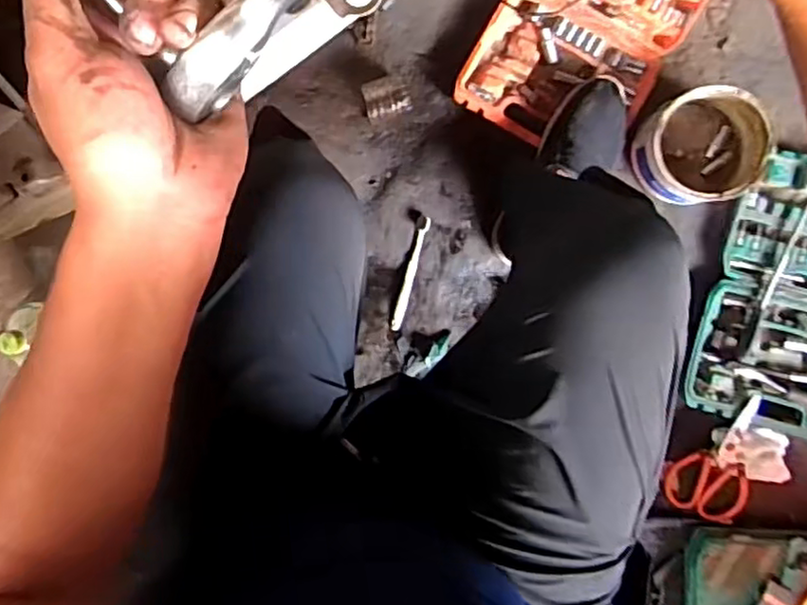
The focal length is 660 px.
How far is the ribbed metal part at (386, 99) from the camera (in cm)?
100.3
